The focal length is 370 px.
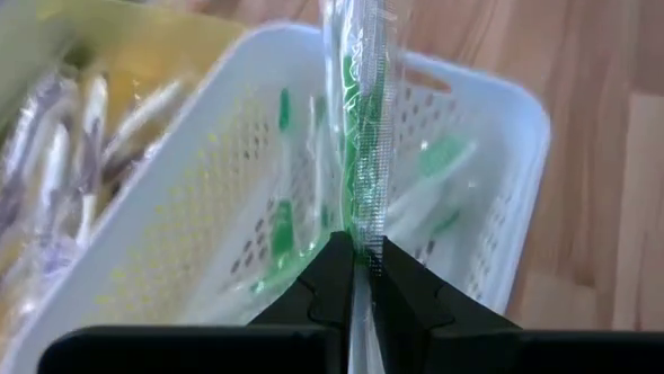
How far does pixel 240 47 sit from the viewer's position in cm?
18.0

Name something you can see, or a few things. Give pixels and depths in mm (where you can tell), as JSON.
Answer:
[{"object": "clear wrapper", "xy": [361, 135]}, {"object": "white perforated plastic basket", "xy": [505, 96], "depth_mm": 155}]

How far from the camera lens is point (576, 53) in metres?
0.266

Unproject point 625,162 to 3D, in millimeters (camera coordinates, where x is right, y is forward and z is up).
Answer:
(181, 226, 15)

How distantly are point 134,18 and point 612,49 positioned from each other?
1.125ft

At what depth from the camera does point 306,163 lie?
0.198 meters

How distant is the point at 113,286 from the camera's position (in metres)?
0.154

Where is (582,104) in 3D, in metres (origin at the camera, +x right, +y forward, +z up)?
(0.169, 0.247, 0.056)

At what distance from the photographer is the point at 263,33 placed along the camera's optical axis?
0.182 metres

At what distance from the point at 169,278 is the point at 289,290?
0.468ft

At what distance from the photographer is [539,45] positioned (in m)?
0.272

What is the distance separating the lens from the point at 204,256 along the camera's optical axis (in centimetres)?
21.0

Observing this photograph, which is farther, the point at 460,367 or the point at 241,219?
the point at 241,219

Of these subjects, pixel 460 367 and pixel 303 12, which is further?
pixel 303 12

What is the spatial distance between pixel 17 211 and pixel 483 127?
258 millimetres

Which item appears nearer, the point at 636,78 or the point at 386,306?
the point at 386,306

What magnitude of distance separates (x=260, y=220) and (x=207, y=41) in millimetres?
126

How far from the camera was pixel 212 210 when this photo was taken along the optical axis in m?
0.203
